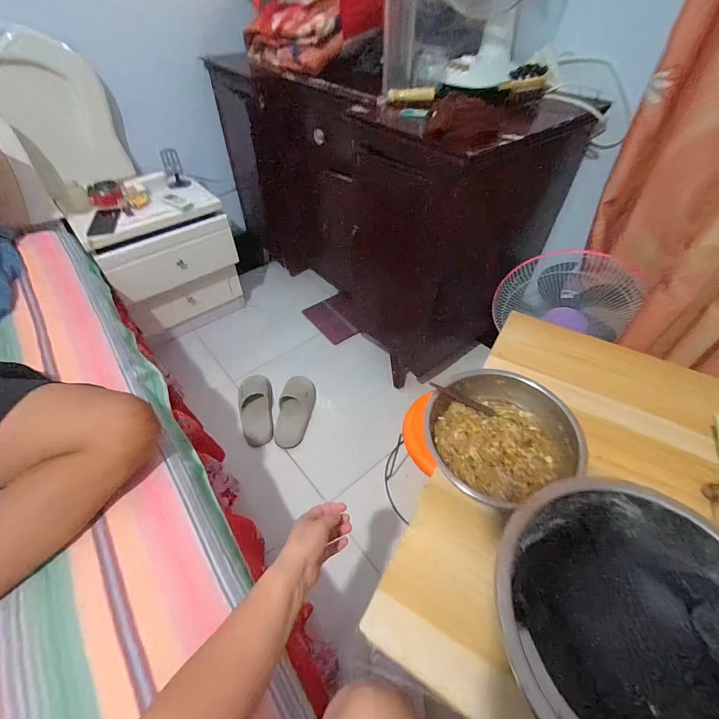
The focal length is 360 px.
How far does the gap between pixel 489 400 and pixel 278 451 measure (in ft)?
2.513

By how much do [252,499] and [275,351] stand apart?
2.256 feet

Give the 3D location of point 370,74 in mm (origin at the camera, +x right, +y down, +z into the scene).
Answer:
(34, -897, 1136)

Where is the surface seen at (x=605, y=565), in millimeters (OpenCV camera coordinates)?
(313, 263, 460)

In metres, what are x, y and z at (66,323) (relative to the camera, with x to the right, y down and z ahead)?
(-0.697, -0.087, 0.858)

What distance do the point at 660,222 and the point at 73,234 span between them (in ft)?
5.457

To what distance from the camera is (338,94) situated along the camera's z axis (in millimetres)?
1074

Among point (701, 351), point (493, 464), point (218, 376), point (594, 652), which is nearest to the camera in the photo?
point (594, 652)

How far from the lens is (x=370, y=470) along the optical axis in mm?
1195

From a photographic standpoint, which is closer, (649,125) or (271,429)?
(649,125)

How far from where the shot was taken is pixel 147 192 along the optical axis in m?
1.266

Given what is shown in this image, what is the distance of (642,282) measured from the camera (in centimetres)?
97.8

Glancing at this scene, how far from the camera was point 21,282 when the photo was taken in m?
0.961

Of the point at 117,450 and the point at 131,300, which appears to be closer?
the point at 117,450

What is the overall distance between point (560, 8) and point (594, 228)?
1.944ft

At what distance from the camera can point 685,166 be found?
31.91 inches

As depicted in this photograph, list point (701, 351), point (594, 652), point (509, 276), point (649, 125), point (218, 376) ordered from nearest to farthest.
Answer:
point (594, 652) → point (649, 125) → point (701, 351) → point (509, 276) → point (218, 376)

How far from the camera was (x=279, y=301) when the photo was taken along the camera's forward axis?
1645 mm

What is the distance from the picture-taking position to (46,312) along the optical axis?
0.866 m

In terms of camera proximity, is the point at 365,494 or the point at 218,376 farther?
the point at 218,376

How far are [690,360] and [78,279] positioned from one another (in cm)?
166.1

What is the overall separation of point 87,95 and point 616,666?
1.826 m

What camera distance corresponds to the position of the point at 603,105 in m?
0.957
